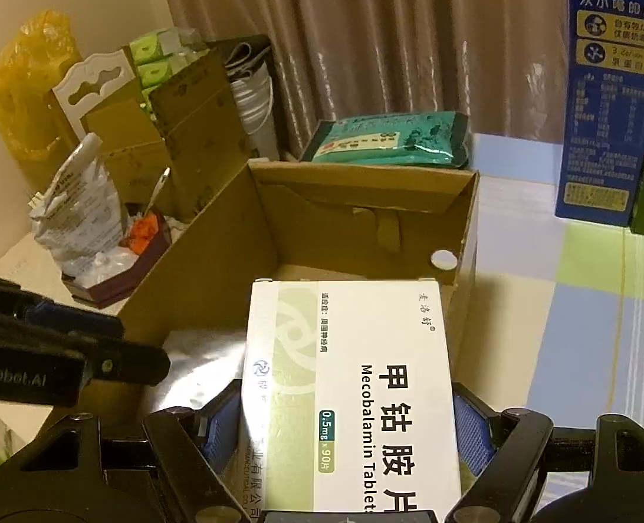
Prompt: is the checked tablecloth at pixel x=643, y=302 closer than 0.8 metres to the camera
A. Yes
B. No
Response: A. Yes

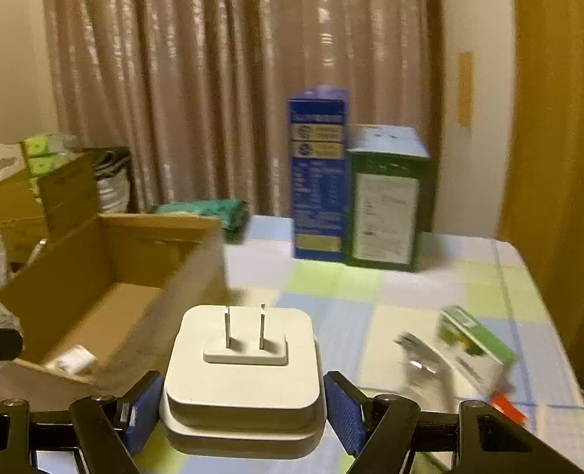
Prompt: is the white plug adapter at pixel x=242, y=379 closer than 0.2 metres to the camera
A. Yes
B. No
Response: A. Yes

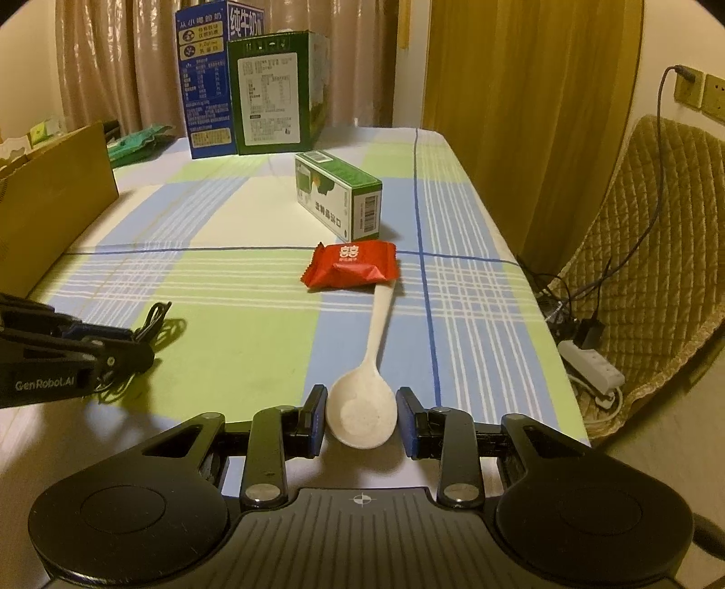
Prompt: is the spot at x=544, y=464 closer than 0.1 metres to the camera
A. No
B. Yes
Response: B. Yes

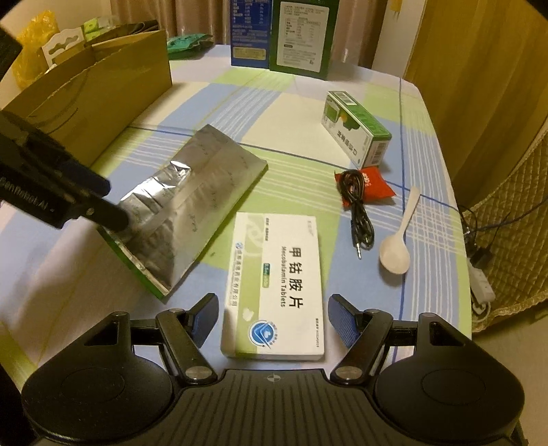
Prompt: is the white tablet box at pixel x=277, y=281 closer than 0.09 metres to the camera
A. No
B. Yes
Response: A. No

